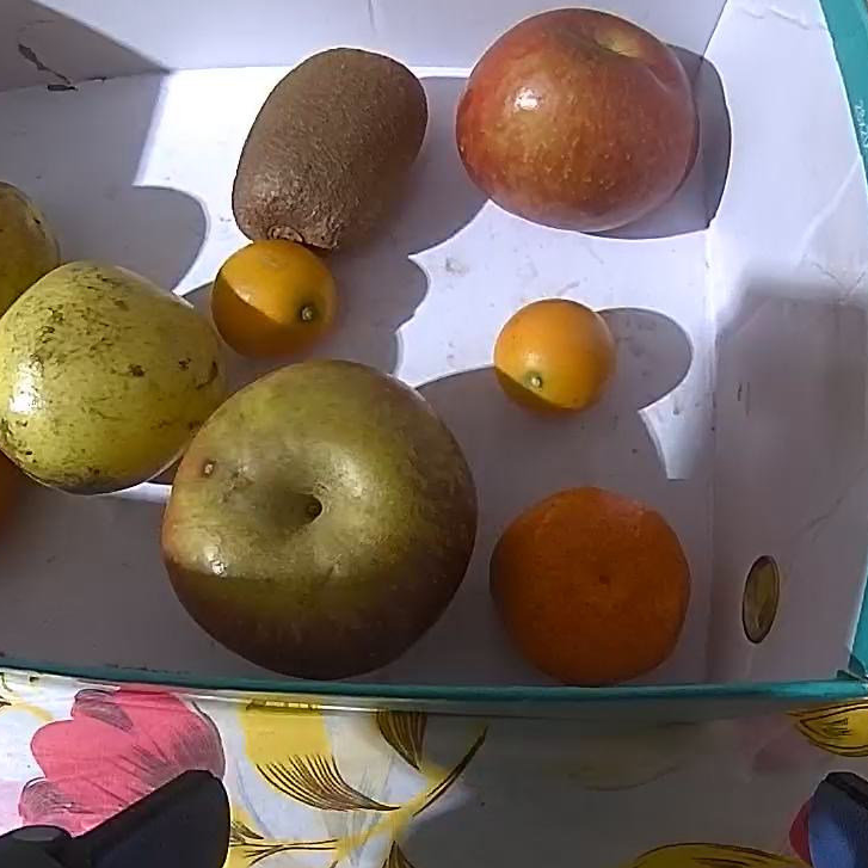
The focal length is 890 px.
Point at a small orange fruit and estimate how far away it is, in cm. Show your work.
Pixel: (586, 572)
Endpoints: (504, 623), (681, 549)
Size in the image = √((681 - 504)² + (623 - 549)²) = 192 px
True size ≈ 4.2 cm
Depth = focal length × true size / size in the image = 890 × 4.2 / 192 = 19.5 cm
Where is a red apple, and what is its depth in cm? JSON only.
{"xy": [573, 114], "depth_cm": 19.3}
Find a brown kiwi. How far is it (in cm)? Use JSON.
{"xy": [334, 141], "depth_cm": 20.7}
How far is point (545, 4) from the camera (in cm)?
22.0
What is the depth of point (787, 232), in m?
0.185
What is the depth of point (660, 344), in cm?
23.6
